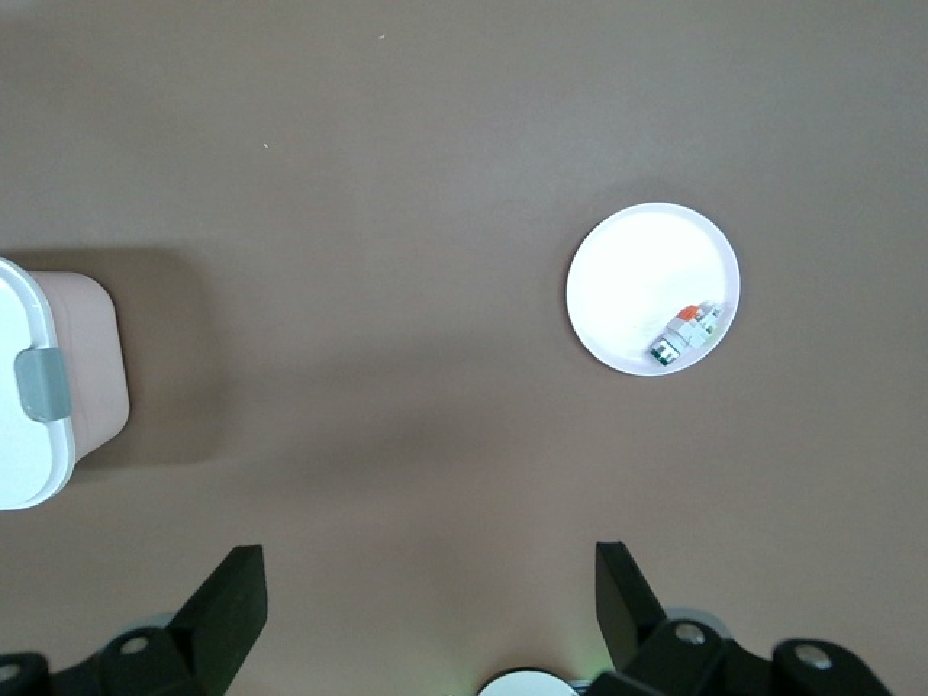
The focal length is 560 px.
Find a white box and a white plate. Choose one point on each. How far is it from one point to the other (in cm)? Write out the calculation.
White box: at (31, 390), depth ≈ 48.9 cm
White plate: at (630, 283), depth ≈ 61.2 cm
Offset across the image ≈ 57.1 cm
Depth offset = 61.2 - 48.9 = 12.3 cm
Straight-line distance = √(offset across the image² + depth offset²) = √(57.1² + 12.3²) = 58.4 cm
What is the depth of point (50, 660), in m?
0.719
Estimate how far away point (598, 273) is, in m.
0.610
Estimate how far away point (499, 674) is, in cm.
70.7
